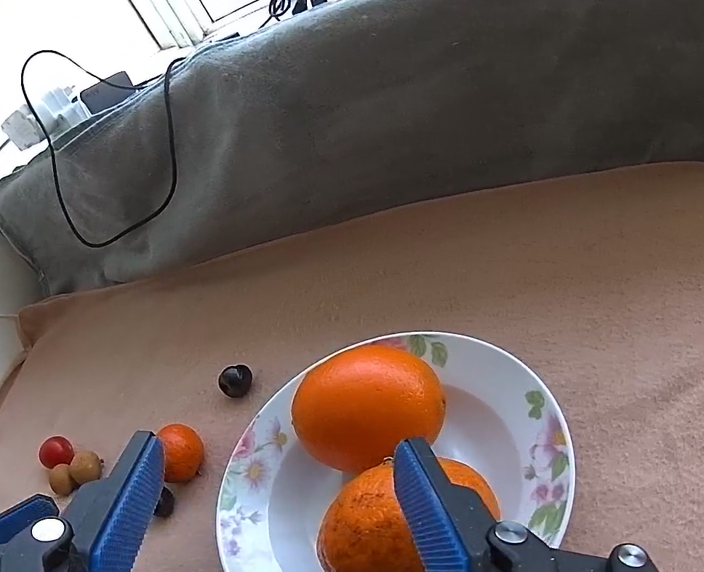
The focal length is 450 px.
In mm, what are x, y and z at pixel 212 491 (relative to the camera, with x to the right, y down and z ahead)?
(-87, 132, 257)

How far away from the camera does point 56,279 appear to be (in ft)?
1.674

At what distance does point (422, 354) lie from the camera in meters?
0.257

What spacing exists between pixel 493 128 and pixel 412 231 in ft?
0.355

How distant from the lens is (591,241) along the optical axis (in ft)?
0.959

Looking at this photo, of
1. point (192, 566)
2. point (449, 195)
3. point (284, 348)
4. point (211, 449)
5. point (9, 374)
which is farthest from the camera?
point (9, 374)

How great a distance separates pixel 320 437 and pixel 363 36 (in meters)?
0.261

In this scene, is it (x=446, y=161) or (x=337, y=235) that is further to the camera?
(x=337, y=235)

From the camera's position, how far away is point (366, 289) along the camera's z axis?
347mm

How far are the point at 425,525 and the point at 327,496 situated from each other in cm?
15.6

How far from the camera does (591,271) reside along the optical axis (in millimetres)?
277

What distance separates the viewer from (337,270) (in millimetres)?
375

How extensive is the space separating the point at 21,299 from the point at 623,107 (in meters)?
0.725

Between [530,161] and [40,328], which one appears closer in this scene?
[530,161]

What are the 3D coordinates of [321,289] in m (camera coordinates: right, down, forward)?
(-0.024, 0.003, 0.366)

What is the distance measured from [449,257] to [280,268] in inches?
6.11

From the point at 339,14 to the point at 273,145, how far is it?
117mm

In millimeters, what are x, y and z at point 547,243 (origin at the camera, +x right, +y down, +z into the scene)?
(144, -33, 307)

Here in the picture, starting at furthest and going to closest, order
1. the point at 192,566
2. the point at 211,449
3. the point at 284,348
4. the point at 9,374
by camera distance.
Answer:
1. the point at 9,374
2. the point at 284,348
3. the point at 211,449
4. the point at 192,566

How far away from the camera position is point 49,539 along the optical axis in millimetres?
59

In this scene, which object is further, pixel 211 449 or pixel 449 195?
pixel 449 195

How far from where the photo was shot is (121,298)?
486 mm

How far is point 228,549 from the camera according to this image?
191 millimetres
